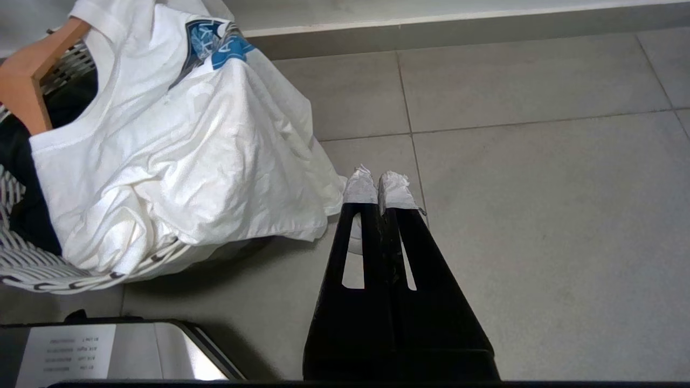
Q: Point x=132, y=117 and point x=613, y=77: which one is nearer to the camera?
A: point x=132, y=117
Q: If I drew a straight line from point x=613, y=77 to point x=619, y=32, how long would it be?
A: approx 5.5 in
Q: depth of point x=82, y=105
A: About 18.8 in.
Q: Give the depth of point x=129, y=47 relative to the camera.
A: It's roughly 17.6 in from the lens.
Q: What's the camera depth reading for point x=443, y=67?
A: 33.6 in from the camera.
Q: Does point x=619, y=32 appear deeper in the image than point x=89, y=43?
A: yes
Q: Point x=89, y=43 from point x=82, y=105, distance?
A: Estimated: 3.3 in.
